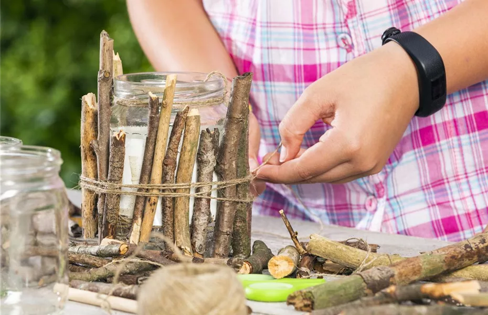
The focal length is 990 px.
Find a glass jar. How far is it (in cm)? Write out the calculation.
Pixel: (139, 121)
Edge pixels: (120, 220), (190, 72)
Apparent size = sqrt((190 - 120)**2 + (220 - 72)**2) = 164 px
Actual size ~ 12.2 cm
Depth = focal length * actual size / apparent size = 990 * 12.2 / 164 = 73.6 cm
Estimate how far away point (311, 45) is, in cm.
94.9
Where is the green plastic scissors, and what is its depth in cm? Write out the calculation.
Pixel: (274, 286)
Edge pixels: (244, 287), (324, 281)
Apparent size = sqrt((324 - 244)**2 + (287 - 281)**2) = 80 px
Actual size ~ 5.4 cm
Depth = focal length * actual size / apparent size = 990 * 5.4 / 80 = 66.8 cm
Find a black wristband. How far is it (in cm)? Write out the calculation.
Pixel: (423, 69)
Edge pixels: (397, 28), (440, 108)
Apparent size = sqrt((440 - 397)**2 + (108 - 28)**2) = 91 px
Actual size ~ 7.5 cm
Depth = focal length * actual size / apparent size = 990 * 7.5 / 91 = 81.6 cm
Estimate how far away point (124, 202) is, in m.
0.736
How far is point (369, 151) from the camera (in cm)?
80.1
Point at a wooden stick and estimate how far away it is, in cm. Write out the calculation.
Pixel: (104, 122)
Edge pixels: (101, 240), (105, 32)
Apparent size = sqrt((105 - 101)**2 + (240 - 32)**2) = 208 px
Actual size ~ 15.5 cm
Depth = focal length * actual size / apparent size = 990 * 15.5 / 208 = 73.8 cm
